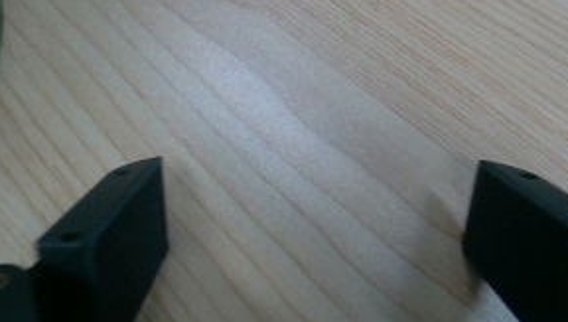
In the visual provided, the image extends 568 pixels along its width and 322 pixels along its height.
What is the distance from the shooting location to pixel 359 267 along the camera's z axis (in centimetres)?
10.2

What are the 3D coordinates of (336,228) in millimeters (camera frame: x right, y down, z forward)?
(13, 16, 105)

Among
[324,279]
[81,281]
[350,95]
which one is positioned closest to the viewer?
[81,281]

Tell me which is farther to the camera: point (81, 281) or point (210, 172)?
point (210, 172)

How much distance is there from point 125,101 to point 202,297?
0.058 metres

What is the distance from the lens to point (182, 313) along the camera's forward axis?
0.096 m

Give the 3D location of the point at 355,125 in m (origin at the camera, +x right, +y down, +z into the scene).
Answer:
(0.019, -0.010, 0.117)

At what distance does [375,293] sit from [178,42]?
0.292 feet

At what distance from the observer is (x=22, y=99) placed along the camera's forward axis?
0.389 feet

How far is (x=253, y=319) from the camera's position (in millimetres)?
96

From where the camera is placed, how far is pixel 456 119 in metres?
0.118

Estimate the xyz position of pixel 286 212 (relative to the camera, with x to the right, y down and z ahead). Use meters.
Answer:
(0.001, 0.013, 0.107)

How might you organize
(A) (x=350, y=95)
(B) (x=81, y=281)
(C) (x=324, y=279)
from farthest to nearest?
(A) (x=350, y=95)
(C) (x=324, y=279)
(B) (x=81, y=281)

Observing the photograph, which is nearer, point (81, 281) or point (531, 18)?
point (81, 281)

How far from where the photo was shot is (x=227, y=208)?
107 mm

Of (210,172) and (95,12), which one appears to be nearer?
(210,172)

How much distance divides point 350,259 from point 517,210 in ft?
0.128

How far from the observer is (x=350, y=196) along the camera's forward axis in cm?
10.9

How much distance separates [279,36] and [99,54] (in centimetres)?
5.3

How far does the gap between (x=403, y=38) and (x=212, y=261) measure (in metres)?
0.085

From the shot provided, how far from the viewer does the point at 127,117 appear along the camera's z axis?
11.7 centimetres

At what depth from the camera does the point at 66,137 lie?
4.49 inches

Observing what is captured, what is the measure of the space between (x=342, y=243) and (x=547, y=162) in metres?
0.059
